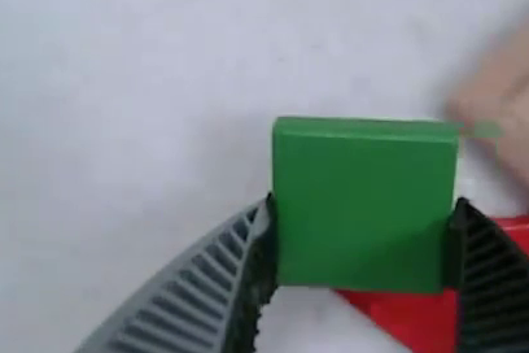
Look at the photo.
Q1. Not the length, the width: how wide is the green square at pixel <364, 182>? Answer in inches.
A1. ~1.4 inches

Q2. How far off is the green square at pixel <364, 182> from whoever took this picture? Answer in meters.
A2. ~0.115 meters

